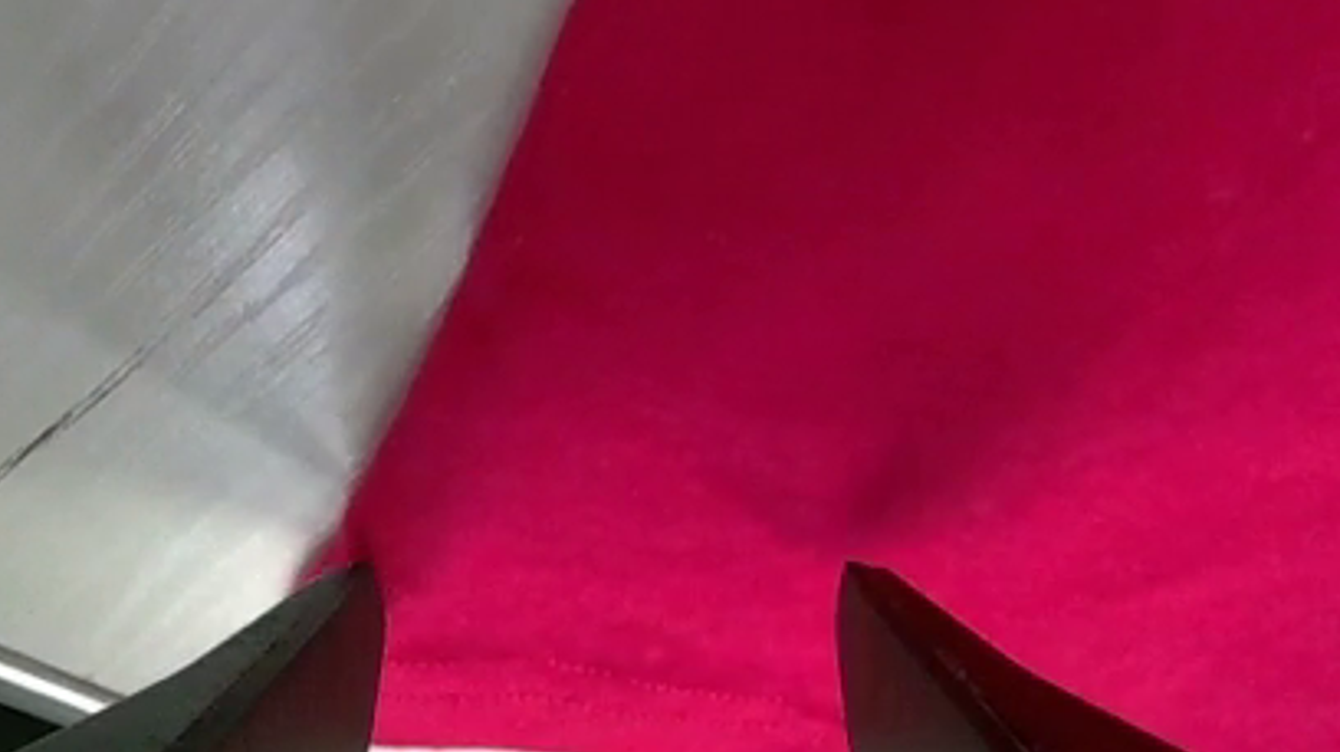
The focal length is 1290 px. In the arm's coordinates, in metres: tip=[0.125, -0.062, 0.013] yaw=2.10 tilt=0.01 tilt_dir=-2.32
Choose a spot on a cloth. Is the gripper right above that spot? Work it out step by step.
Cloth: pixel (1082, 188)
Going straight down, the gripper lands at: (579, 533)
Gap right in the image ≈ 0.046 m
Gap up in the image ≈ 0.052 m
Image right, in the arm's axes = (cos(yaw), sin(yaw)) = (cos(2.10), sin(2.10)) = (-0.505, 0.863)
Image up, in the arm's axes = (-sin(yaw), cos(yaw)) = (-0.863, -0.505)
Move = gap right × image right + gap up × image up = 0.046 × (-0.505, 0.863) + 0.052 × (-0.863, -0.505) = (-0.068, 0.013) m
New position = tip + move = (0.125, -0.062) + (-0.068, 0.013) = (0.057, -0.049) m
Length of the move = √((-0.068)² + 0.013²) = 0.069 m
Lined up (within 0.02 m)? 0.069 ≥ 0.02, so no
